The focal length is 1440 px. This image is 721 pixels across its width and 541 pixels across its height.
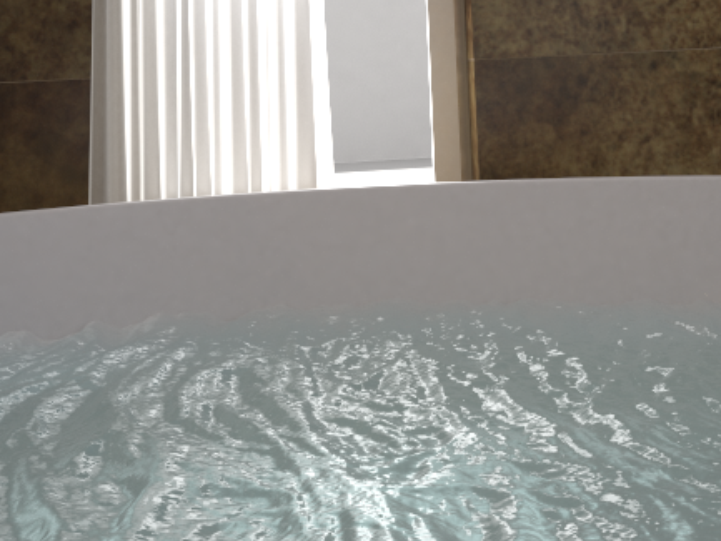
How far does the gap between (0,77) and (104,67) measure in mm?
226

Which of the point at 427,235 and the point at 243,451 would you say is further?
the point at 427,235

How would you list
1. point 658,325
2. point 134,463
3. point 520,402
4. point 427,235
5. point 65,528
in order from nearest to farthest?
point 65,528
point 134,463
point 520,402
point 658,325
point 427,235

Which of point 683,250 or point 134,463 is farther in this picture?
point 683,250

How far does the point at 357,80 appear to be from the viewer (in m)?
5.76

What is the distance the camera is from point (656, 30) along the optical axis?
127 inches

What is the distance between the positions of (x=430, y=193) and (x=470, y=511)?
0.88 meters

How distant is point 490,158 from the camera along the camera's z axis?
127 inches

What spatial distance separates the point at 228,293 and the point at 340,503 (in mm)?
809

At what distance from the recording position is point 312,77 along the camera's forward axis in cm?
314

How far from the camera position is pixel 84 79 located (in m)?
3.17

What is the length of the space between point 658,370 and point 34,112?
81.9 inches

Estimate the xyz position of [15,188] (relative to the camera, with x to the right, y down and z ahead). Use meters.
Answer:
(-0.73, -0.18, 3.19)

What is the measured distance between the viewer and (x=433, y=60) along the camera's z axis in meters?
3.30

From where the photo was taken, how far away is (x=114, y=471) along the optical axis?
1164 mm

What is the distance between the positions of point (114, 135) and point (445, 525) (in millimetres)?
2252

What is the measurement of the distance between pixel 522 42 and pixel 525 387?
77.4 inches

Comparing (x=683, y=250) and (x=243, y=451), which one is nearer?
(x=243, y=451)

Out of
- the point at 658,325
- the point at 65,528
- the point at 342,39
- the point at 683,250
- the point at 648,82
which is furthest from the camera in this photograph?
the point at 342,39

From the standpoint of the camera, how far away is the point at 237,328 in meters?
1.67

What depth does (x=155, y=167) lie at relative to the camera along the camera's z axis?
3.14 meters

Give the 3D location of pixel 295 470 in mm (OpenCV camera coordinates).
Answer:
(-44, 134, 1114)

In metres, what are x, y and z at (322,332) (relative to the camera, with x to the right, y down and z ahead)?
(-0.04, 0.06, 1.68)
